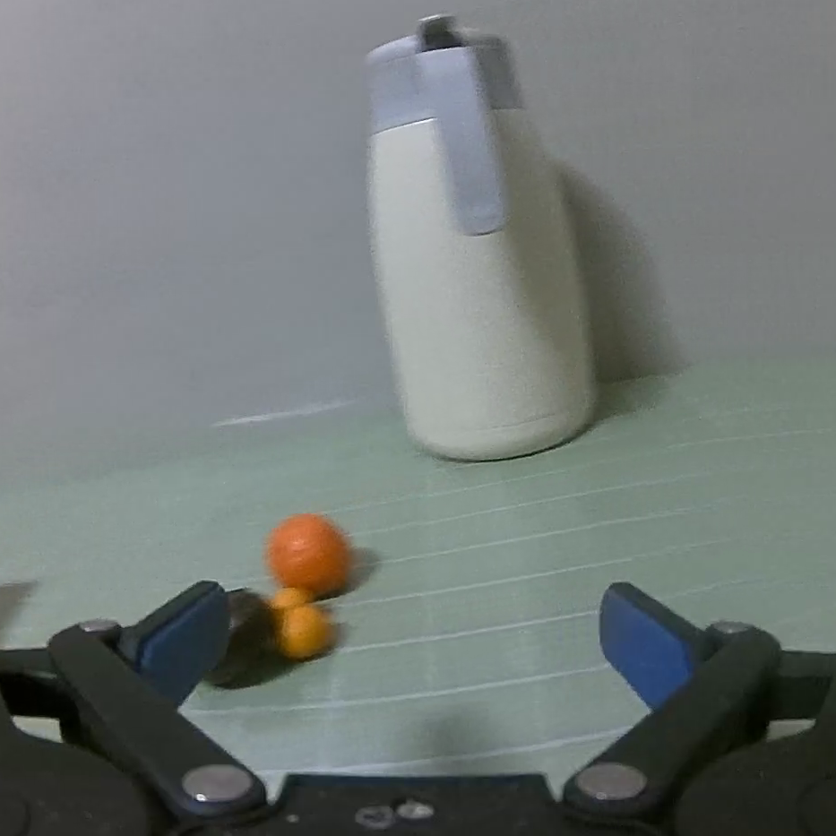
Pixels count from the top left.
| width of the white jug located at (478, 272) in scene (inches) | 5.0 |
